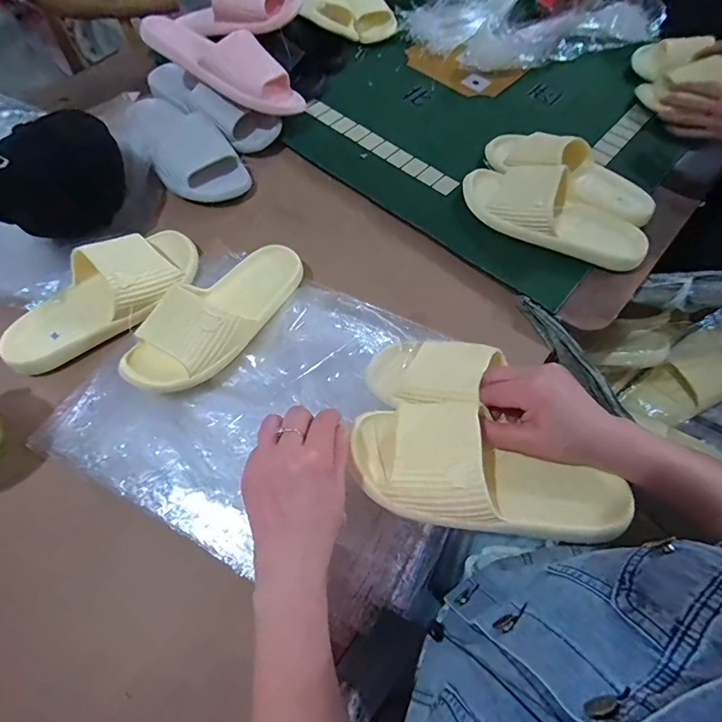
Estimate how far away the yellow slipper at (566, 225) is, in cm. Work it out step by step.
Edges: (464, 178), (648, 241)
Actual size parallel to the image plane ≈ 27.8 cm
Size in pixels = √((648 − 464)² + (241 − 178)²) = 194 px
Focal length ≈ 420 px
Distance from the camera = focal length × actual size ÷ size in pixels = 420 × 27.8 ÷ 194 = 60.2 cm
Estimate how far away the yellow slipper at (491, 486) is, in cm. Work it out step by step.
Edges: (351, 452), (632, 491)
Actual size parallel to the image plane ≈ 25.2 cm
Size in pixels = √((632 − 351)² + (491 − 452)²) = 284 px
Distance from the camera = focal length × actual size ÷ size in pixels = 420 × 25.2 ÷ 284 = 37.3 cm
